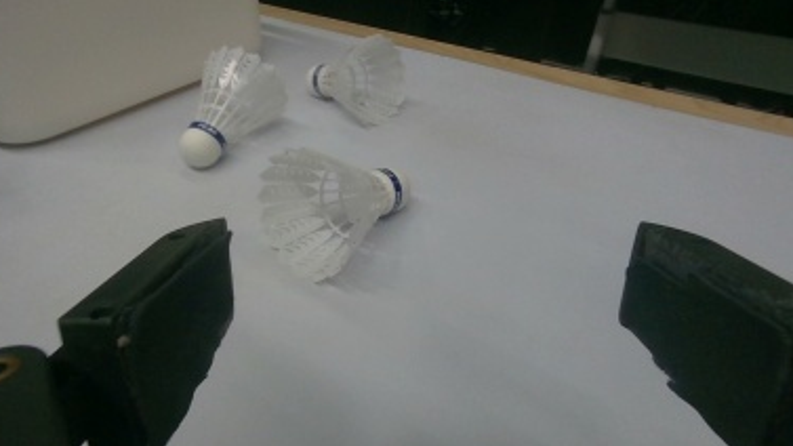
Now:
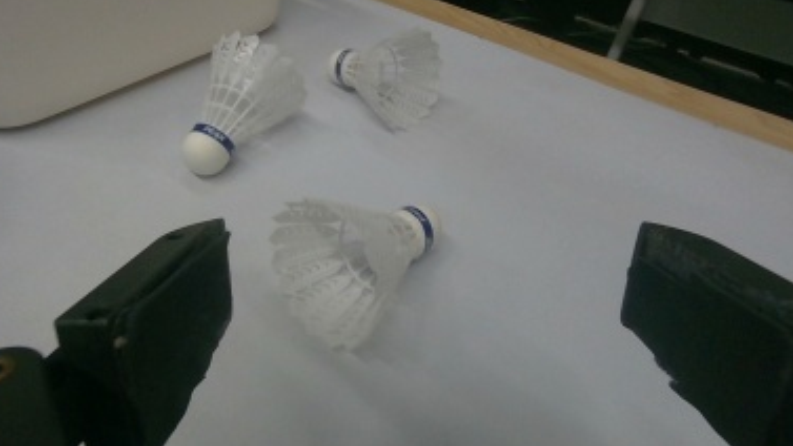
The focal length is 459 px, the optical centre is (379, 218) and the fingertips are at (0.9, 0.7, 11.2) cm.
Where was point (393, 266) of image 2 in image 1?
[367, 217]
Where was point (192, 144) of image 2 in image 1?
[188, 139]
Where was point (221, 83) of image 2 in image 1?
[212, 88]
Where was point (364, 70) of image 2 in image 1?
[337, 76]
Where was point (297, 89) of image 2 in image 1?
[279, 92]
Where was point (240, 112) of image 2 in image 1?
[230, 111]
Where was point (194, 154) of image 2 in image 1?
[190, 148]
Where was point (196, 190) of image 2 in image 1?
[193, 180]
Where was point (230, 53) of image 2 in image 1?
[219, 63]
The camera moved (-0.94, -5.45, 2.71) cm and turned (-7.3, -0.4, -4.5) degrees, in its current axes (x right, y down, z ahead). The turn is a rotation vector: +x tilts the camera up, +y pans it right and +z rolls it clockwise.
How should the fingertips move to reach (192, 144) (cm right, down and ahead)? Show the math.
In image 1: (188, 139)
Lens distortion: small
With the camera's turn undone = (188, 139) rotated by (7.3, 0.4, 4.5) degrees = (195, 62)
Parallax in y = 62 − 144 = -82 px
Pixels from centre = 62 − 218 = -156 px
Depth = (focal length × move down − pixels from centre × move ahead) ÷ parallax = (459 × (-5.45) − (-156) × 2.71) ÷ (-82) = (-2501.55 − (-422.76)) ÷ (-82) = -2078.79 ÷ (-82) = 25.4 cm
Right of the camera = (x − centre x) × depth ÷ focal length = (192 − 379) × 25.4 ÷ 459 = -10.3 cm
Down from the camera = (y − centre y) × depth ÷ focal length = (144 − 218) × 25.4 ÷ 459 = -4.1 cm
From the fingertips = (right, down, depth) − fingertips = (-10.3, -4.1, 25.4) − (0.9, 0.7, 11.2) = (-11.2, -4.8, 14.2) cm
Between the fingers? no
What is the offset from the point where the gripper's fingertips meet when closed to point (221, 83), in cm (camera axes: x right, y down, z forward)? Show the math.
In image 1: (212, 88)
Lens distortion: small
With the camera's turn undone = (212, 88) rotated by (7.3, 0.4, 4.5) degrees = (221, 9)
Parallax in y = 9 − 83 = -74 px
Pixels from centre = 9 − 218 = -209 px
Depth = (focal length × move down − pixels from centre × move ahead) ÷ parallax = (459 × (-5.45) − (-209) × 2.71) ÷ (-74) = (-2501.55 − (-566.39)) ÷ (-74) = -1935.16 ÷ (-74) = 26.2 cm
Right of the camera = (x − centre x) × depth ÷ focal length = (221 − 379) × 26.2 ÷ 459 = -9.0 cm
Down from the camera = (y − centre y) × depth ÷ focal length = (83 − 218) × 26.2 ÷ 459 = -7.7 cm
From the fingertips = (right, down, depth) − fingertips = (-9.0, -7.7, 26.2) − (0.9, 0.7, 11.2) = (-9.9, -8.4, 15.0) cm
Between the fingers? no
